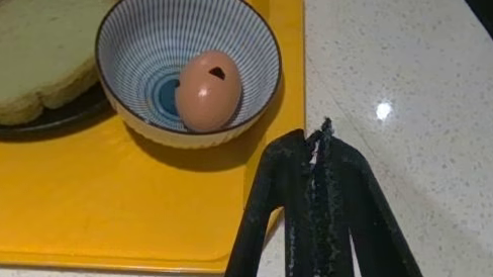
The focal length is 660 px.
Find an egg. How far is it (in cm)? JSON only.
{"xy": [206, 98], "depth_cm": 40.2}
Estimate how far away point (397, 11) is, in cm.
52.9
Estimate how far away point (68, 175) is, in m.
0.439
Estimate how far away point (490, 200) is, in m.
0.452
